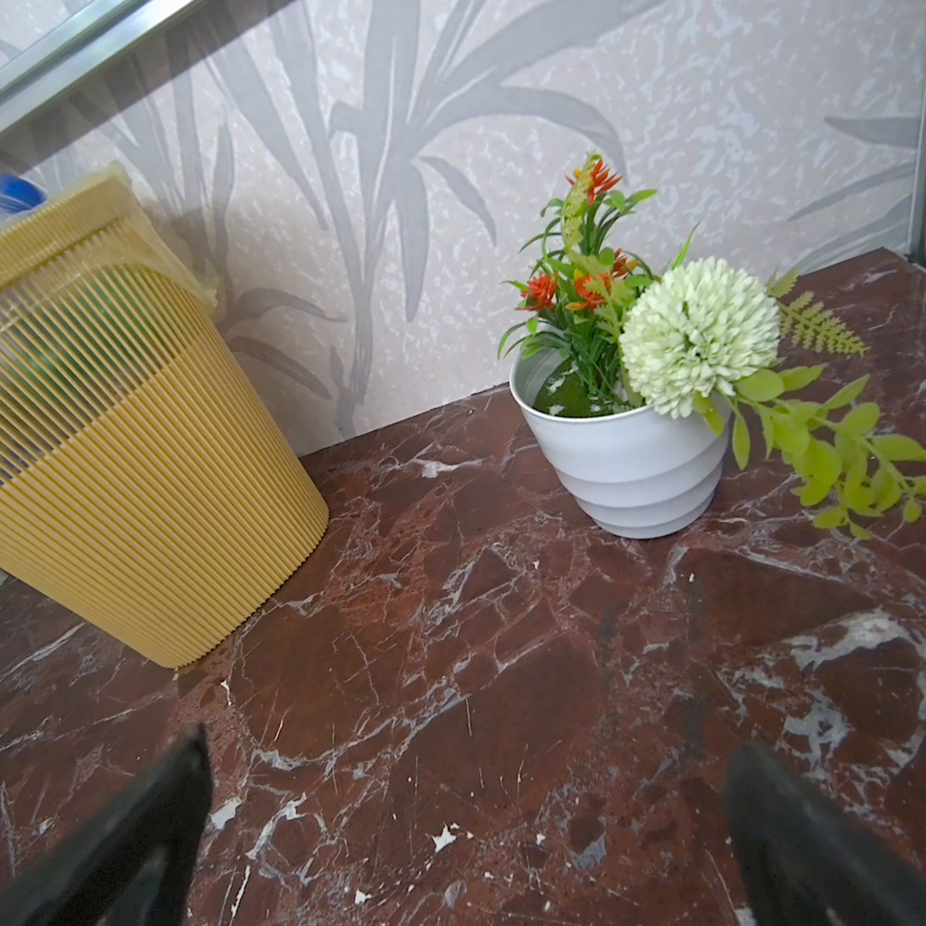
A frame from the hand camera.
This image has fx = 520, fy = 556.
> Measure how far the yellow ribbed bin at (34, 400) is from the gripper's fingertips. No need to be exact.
That's about 36 cm.
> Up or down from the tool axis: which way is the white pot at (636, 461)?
The gripper should go down.
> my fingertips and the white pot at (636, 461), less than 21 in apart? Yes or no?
Yes.
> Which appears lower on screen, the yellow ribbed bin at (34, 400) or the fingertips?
In the picture, the fingertips appear lower than the yellow ribbed bin at (34, 400).
